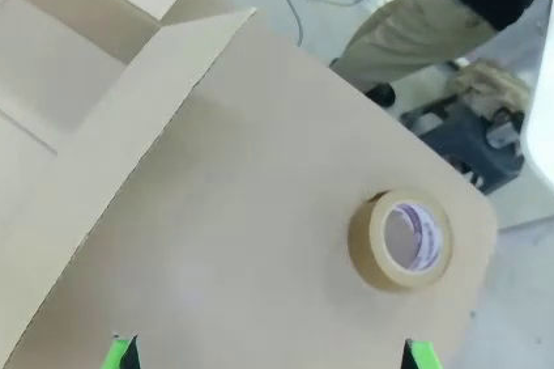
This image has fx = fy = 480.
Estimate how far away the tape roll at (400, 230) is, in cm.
51.9
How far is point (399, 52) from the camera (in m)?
1.143
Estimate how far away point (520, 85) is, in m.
1.182
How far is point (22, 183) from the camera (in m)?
0.440
